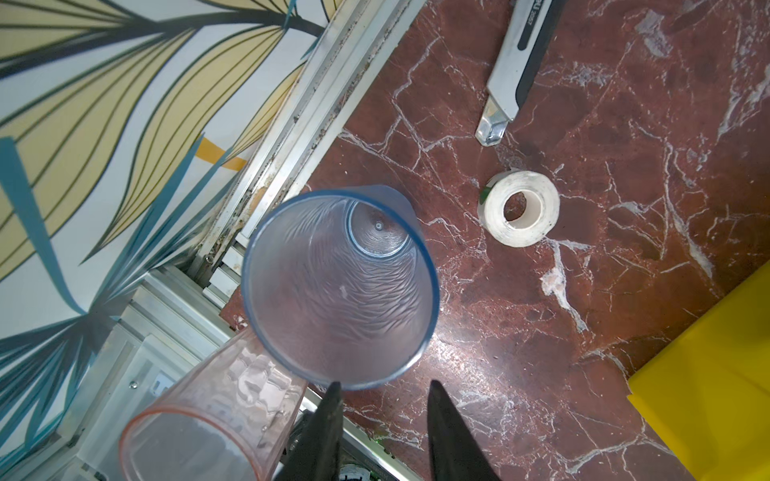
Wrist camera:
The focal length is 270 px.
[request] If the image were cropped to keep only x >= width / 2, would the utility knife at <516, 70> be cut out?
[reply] no
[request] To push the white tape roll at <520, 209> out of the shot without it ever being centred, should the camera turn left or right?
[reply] left
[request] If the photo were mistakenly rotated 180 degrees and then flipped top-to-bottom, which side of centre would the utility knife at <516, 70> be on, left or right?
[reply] left
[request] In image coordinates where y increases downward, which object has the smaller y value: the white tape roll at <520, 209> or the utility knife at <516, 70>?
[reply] the utility knife
